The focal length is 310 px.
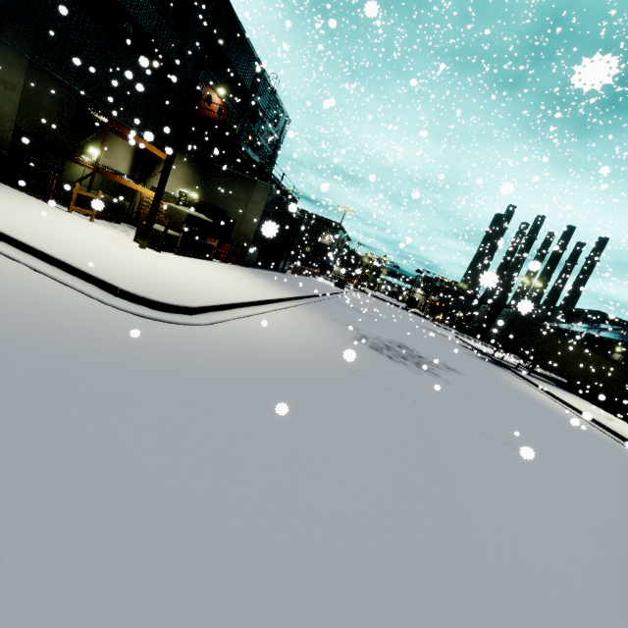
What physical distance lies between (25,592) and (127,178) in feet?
65.6

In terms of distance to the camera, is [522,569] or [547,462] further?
[547,462]

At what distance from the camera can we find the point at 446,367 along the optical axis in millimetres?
14156

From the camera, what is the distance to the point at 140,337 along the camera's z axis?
489 centimetres

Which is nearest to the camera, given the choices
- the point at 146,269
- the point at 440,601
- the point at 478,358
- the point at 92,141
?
the point at 440,601

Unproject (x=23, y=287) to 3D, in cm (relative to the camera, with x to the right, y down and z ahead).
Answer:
(-452, -40, 488)

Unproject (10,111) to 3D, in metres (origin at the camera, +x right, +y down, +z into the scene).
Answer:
(-11.87, -7.92, 12.27)

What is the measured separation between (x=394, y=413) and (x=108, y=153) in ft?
64.5

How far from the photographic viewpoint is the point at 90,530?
197cm

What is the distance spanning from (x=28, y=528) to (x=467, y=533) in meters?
3.85

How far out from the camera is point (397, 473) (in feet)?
13.1

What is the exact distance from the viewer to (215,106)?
22828mm

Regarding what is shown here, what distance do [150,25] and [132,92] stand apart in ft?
11.0

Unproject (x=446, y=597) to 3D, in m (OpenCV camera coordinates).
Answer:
(1.07, 2.28, 2.52)

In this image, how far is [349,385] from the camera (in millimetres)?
6562

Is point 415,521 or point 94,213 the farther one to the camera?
point 94,213

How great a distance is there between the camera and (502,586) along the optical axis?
2.87 meters

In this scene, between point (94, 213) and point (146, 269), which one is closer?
point (146, 269)

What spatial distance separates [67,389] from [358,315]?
59.8 ft

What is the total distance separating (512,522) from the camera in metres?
3.96

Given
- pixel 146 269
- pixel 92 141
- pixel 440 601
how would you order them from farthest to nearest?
pixel 92 141 → pixel 146 269 → pixel 440 601

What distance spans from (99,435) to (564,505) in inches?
263

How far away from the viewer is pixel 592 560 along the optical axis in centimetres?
385
